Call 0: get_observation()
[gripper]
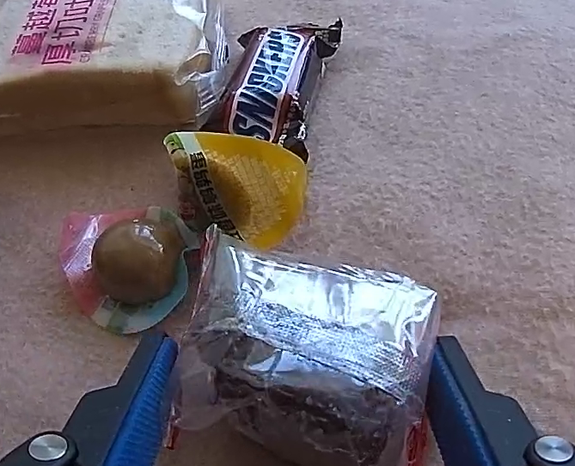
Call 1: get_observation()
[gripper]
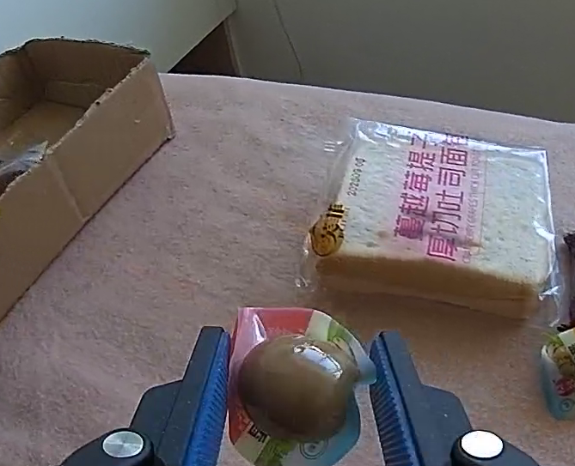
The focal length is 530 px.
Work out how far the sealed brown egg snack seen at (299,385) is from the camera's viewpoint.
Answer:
11.0cm
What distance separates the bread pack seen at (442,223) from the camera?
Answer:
22.6cm
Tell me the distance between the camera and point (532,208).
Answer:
22.5cm
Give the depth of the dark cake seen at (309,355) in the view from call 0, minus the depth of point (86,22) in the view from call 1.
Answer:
-43.0cm
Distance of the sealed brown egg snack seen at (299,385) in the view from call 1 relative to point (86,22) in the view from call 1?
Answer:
55.1cm
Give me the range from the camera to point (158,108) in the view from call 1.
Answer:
33.6cm
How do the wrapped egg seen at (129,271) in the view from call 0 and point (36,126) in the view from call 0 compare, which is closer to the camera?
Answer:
the wrapped egg seen at (129,271) in the view from call 0
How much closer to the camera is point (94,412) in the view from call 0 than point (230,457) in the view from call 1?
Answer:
11.4cm
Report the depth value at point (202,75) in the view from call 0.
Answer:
17.1cm
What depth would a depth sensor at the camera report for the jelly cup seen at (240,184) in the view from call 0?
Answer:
13.8cm
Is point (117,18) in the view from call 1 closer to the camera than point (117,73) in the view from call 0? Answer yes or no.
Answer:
no
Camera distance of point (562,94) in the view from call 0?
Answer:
18.0cm
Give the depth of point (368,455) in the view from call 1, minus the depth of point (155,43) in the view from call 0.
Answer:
2.6cm
